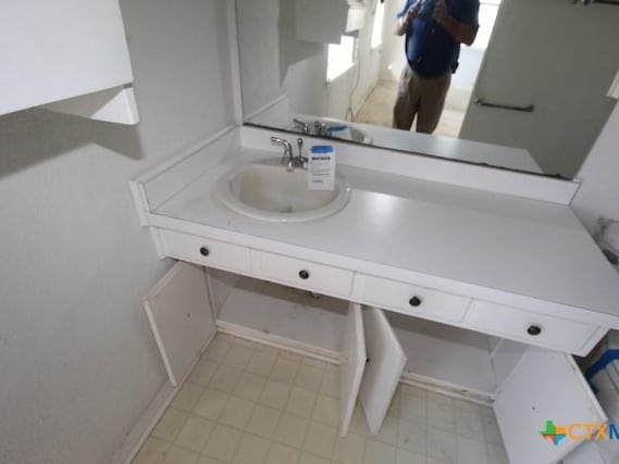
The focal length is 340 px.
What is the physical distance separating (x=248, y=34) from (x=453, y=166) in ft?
3.06

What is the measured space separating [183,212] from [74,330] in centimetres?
41

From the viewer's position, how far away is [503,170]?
1.20 metres

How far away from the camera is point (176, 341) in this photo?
127 centimetres

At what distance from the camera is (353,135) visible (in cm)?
138

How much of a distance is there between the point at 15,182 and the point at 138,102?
0.36m

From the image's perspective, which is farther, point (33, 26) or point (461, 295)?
point (461, 295)

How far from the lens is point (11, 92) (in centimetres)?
41

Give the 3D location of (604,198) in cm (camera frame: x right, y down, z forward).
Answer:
(99, -11, 110)

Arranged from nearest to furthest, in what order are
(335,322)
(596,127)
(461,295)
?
(461,295) → (596,127) → (335,322)

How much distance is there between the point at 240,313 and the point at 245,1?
1280mm

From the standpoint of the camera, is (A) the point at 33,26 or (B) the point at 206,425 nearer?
(A) the point at 33,26

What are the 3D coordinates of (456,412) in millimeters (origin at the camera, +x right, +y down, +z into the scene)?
(588, 720, 1336)

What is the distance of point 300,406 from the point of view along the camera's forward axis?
133cm

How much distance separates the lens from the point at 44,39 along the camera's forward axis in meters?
0.43

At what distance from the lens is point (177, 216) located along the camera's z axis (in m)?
1.02

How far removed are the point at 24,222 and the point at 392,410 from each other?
1.31 metres

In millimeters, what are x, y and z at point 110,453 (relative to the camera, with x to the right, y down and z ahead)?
(-623, 697, 1093)

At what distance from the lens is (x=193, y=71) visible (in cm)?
112

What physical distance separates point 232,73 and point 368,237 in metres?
0.87

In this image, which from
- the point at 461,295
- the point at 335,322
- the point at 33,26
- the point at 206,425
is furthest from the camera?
the point at 335,322

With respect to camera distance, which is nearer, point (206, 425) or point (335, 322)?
point (206, 425)

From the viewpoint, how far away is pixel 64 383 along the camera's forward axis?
88 centimetres
